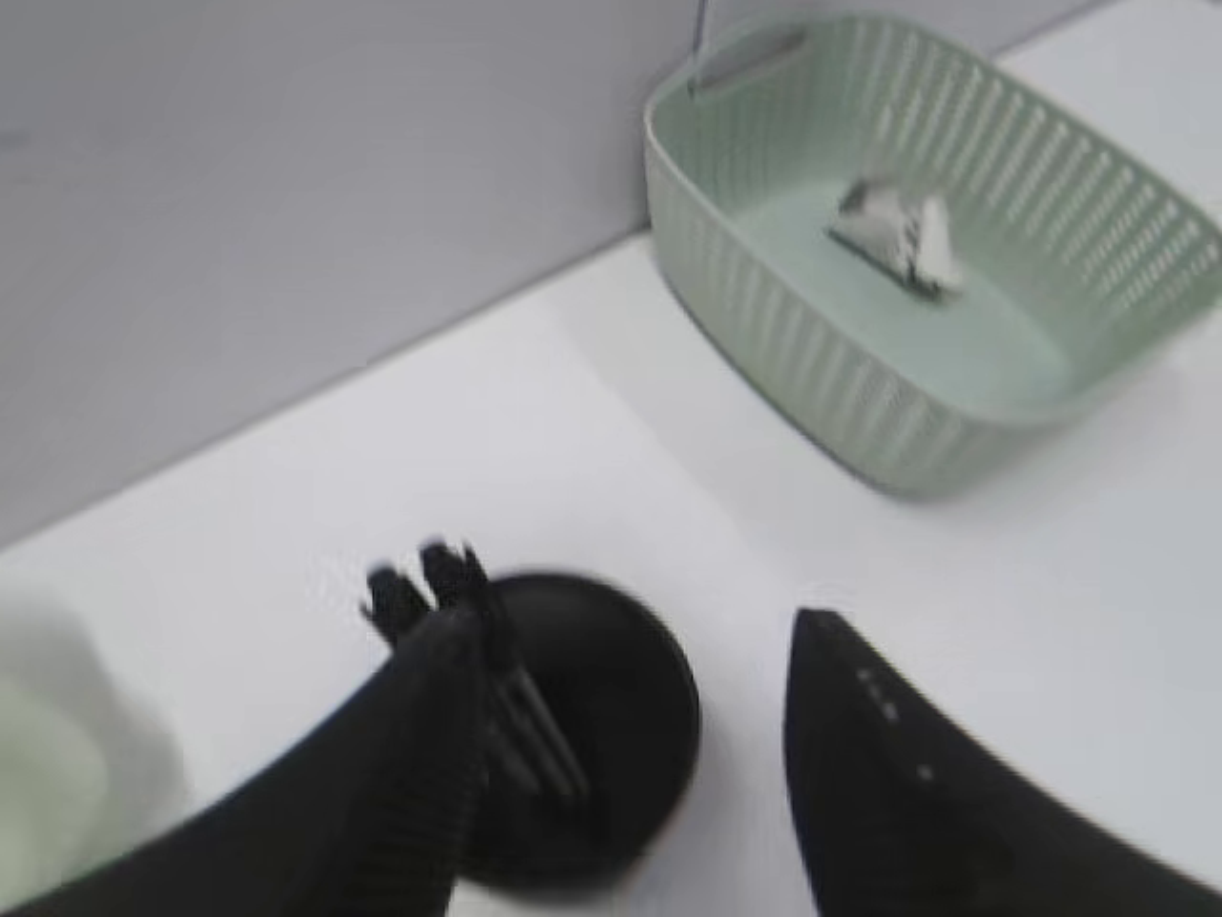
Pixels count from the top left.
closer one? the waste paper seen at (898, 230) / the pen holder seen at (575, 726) pen holder
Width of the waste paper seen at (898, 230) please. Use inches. 1.6
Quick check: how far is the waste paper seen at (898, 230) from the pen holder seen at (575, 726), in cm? 29.1
